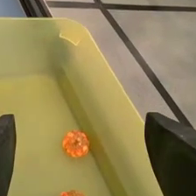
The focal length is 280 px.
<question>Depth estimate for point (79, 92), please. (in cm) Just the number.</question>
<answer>27.0</answer>
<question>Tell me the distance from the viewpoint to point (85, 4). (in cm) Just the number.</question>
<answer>203.6</answer>
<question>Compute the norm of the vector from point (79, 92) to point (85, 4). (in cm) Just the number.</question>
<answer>188.9</answer>
